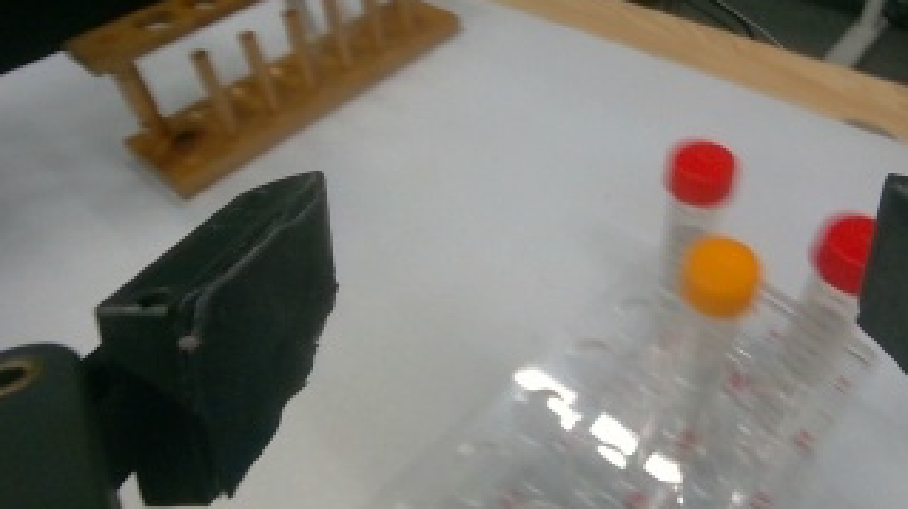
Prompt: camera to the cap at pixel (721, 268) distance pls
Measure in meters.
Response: Close to 0.164 meters.

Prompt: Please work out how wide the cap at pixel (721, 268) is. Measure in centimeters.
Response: The cap at pixel (721, 268): about 1.9 centimeters.

